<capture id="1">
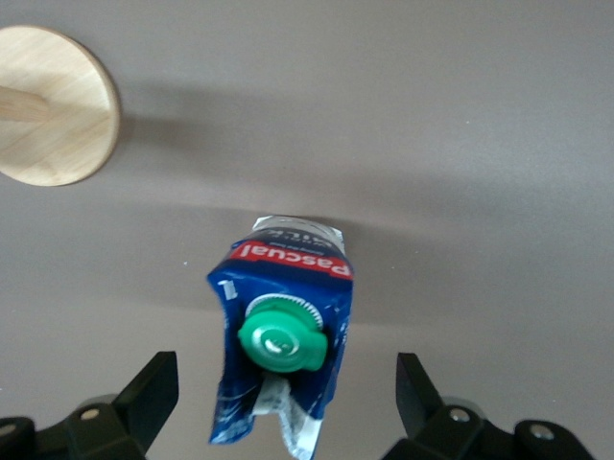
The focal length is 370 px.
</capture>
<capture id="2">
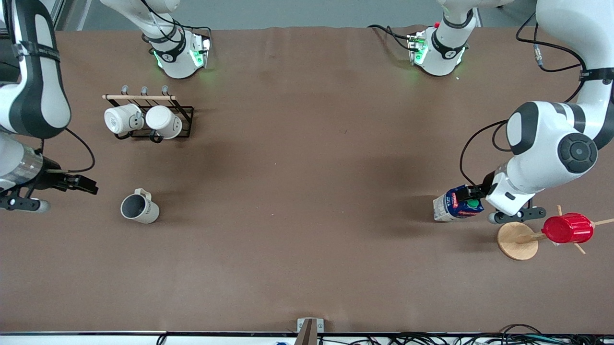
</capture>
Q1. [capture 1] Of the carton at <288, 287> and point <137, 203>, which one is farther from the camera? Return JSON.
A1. {"estimate": "point <137, 203>"}

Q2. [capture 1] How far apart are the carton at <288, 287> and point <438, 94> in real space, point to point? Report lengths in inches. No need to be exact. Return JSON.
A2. {"estimate_in": 10}

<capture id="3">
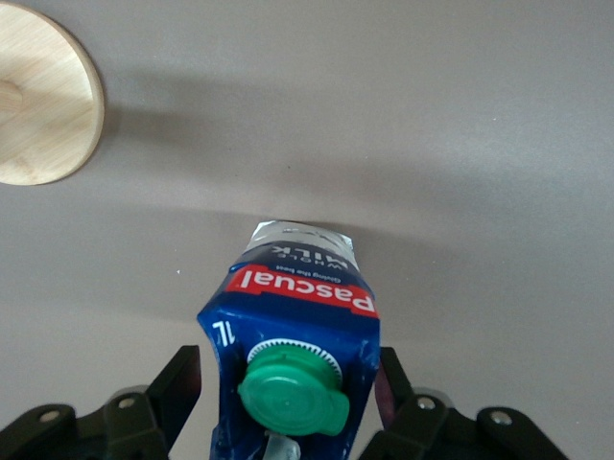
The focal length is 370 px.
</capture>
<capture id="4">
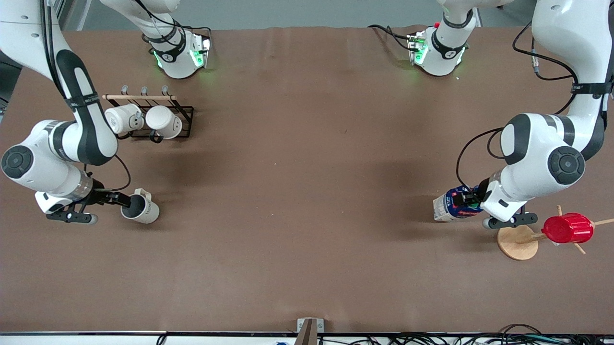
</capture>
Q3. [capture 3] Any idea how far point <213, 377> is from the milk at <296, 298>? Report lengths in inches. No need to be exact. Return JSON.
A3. {"estimate_in": 9}

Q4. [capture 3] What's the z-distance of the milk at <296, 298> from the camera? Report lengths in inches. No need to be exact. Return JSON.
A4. {"estimate_in": 5}

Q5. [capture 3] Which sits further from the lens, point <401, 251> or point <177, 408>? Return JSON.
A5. {"estimate": "point <401, 251>"}

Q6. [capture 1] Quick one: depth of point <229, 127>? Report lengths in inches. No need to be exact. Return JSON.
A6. {"estimate_in": 12}

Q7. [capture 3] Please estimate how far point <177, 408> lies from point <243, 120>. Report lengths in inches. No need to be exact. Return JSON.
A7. {"estimate_in": 8}

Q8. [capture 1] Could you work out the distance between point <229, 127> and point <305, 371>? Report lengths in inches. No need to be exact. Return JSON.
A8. {"estimate_in": 9}

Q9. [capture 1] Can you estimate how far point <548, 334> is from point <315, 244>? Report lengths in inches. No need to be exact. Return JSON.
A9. {"estimate_in": 12}

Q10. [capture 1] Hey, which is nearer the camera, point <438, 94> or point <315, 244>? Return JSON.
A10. {"estimate": "point <315, 244>"}

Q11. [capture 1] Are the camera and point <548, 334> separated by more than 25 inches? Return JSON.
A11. {"estimate": false}

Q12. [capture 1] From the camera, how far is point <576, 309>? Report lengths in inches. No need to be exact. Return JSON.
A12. {"estimate_in": 14}

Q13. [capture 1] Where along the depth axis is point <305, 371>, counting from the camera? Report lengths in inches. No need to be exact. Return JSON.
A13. {"estimate_in": 6}

